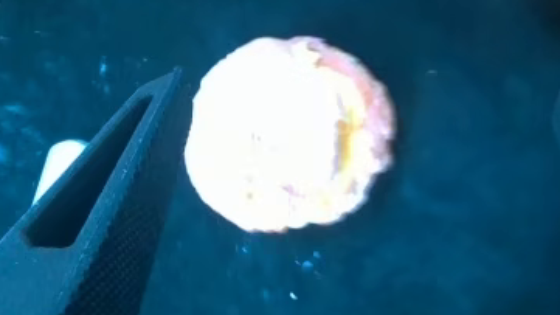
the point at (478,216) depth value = 21.1 cm
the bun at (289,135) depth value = 16.8 cm
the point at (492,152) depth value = 20.5 cm
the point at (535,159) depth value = 20.3 cm
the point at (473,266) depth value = 21.6 cm
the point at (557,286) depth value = 21.1 cm
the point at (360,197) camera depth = 19.1 cm
